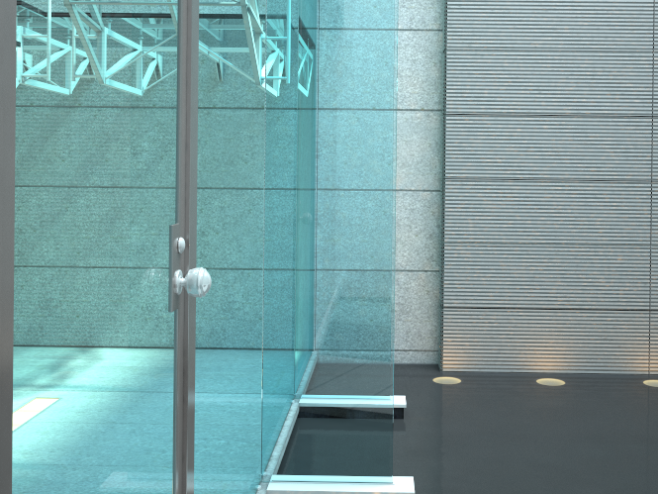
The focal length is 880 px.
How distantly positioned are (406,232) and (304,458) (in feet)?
6.55

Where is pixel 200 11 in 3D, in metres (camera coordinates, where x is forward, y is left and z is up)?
(1.61, 0.24, 0.44)

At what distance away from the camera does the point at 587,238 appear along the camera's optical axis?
13.7ft

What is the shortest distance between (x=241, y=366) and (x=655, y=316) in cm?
266

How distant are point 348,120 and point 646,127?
219 cm

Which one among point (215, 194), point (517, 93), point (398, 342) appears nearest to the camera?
point (215, 194)

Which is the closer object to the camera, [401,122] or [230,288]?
[230,288]

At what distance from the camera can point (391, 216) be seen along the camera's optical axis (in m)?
2.51

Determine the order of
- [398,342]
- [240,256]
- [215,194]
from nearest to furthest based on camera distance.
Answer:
[215,194] → [240,256] → [398,342]

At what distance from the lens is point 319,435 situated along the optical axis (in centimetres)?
258

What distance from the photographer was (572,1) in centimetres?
408

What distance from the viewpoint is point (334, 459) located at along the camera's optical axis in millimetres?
2579

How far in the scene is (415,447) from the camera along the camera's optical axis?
3.10 metres

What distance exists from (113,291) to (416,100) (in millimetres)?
3363

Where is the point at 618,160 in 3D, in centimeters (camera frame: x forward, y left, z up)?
(414, -139, 41)

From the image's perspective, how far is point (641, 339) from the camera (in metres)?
4.19

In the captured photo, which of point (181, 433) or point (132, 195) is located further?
point (181, 433)

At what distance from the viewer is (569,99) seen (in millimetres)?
4116

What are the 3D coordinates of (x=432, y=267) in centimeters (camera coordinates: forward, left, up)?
(441, -52, -10)

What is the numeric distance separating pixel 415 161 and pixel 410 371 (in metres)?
1.03

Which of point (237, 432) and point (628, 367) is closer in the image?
point (237, 432)

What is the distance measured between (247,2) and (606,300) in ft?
8.82

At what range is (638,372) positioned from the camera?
166 inches
